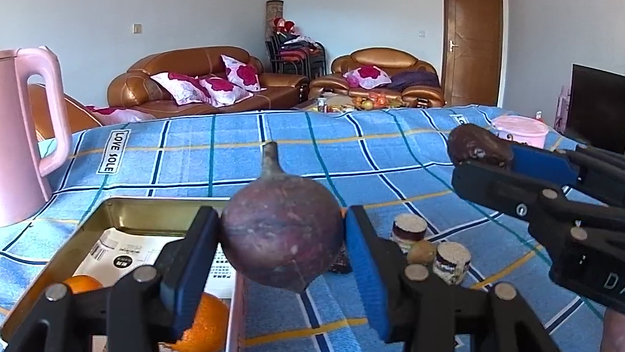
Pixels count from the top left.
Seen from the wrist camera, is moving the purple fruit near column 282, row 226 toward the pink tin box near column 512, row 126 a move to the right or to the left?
right
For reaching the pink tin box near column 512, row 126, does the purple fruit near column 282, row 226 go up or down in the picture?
up
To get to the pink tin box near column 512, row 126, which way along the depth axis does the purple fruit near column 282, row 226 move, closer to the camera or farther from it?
farther
